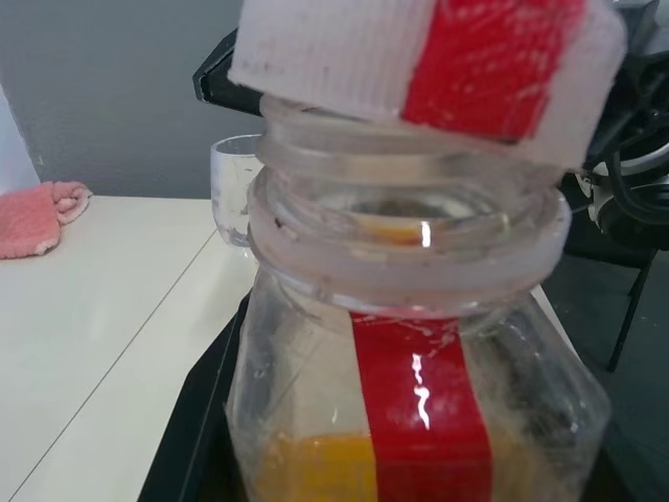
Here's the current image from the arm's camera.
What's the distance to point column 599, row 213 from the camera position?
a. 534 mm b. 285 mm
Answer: b.
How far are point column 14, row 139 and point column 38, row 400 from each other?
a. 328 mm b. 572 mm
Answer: b.
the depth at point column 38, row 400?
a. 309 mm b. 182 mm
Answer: a.
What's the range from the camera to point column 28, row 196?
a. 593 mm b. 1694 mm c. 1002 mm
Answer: a.
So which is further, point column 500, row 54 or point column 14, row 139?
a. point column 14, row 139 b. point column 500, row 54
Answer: a.
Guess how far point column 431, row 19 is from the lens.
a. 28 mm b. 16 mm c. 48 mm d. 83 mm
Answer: d.
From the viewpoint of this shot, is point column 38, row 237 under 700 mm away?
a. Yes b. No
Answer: a.
